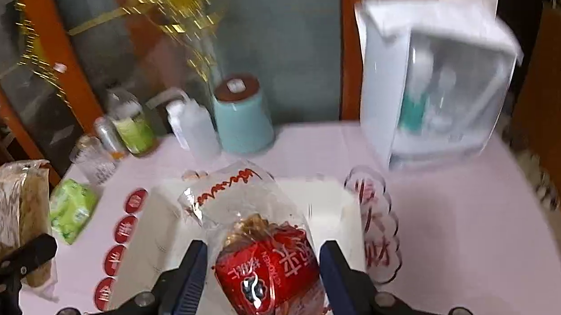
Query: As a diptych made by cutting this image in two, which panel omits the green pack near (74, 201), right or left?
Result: right
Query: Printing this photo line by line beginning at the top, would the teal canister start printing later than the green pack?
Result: no
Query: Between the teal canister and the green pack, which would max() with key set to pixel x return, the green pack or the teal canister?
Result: the teal canister
